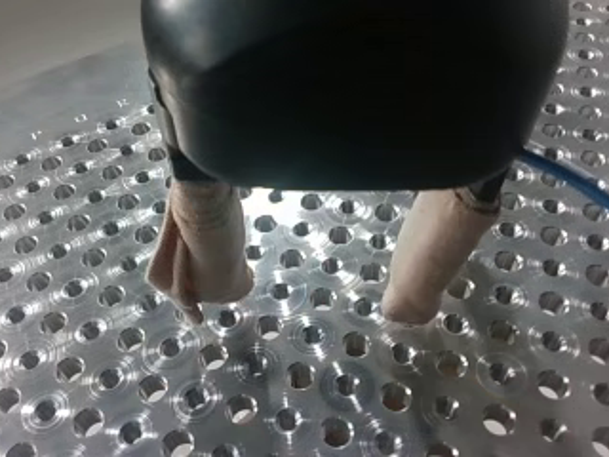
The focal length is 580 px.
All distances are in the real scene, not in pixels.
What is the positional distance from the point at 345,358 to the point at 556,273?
7.7 centimetres

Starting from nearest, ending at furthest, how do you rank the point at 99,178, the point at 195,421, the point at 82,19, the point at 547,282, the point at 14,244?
the point at 195,421
the point at 547,282
the point at 14,244
the point at 99,178
the point at 82,19

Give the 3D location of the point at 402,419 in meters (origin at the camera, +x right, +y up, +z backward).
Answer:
(0.027, -0.054, -0.161)

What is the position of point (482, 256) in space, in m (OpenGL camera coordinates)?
(0.060, -0.009, -0.198)

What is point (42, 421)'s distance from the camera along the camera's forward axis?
0.168 m

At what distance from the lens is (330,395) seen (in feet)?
0.550

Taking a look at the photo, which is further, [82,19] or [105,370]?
[82,19]

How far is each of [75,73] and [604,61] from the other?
0.249 m

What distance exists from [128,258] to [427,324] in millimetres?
107

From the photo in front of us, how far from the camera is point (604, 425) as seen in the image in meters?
0.157

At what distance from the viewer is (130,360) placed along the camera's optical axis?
0.179 meters

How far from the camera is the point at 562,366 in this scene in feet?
0.556

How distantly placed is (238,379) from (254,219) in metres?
0.065

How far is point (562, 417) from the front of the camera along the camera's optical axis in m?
0.159

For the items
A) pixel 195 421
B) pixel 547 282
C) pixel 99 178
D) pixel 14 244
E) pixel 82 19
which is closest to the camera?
pixel 195 421

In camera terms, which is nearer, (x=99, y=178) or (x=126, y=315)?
(x=126, y=315)

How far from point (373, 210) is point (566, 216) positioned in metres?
0.067

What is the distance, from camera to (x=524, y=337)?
0.579ft

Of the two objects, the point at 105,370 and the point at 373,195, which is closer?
the point at 105,370

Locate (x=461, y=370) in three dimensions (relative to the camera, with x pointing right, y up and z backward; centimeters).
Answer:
(4.6, -4.2, -17.1)

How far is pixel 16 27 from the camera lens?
32.3 cm

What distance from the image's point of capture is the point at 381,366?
17.3cm
